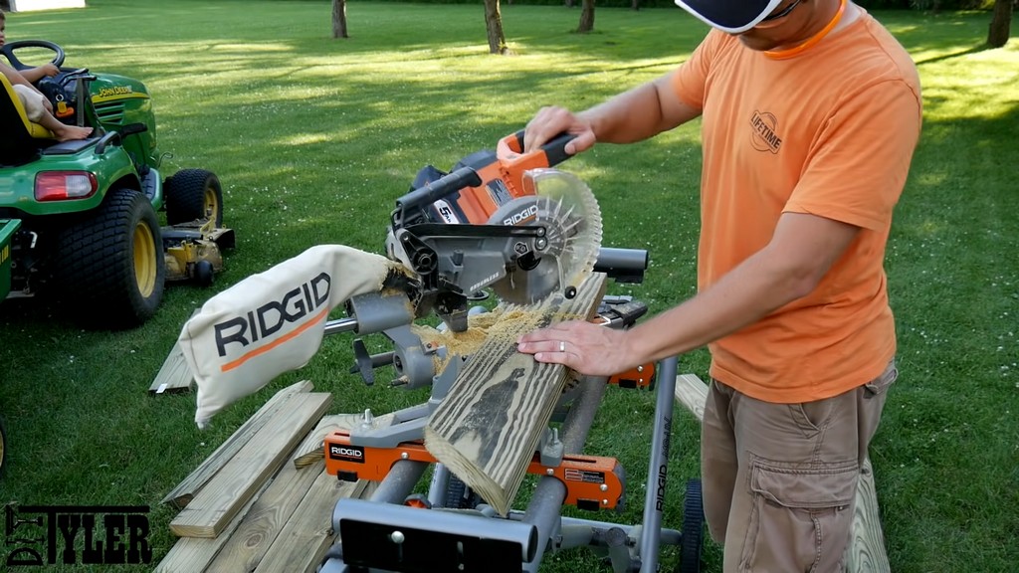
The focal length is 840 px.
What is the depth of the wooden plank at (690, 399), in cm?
444.9
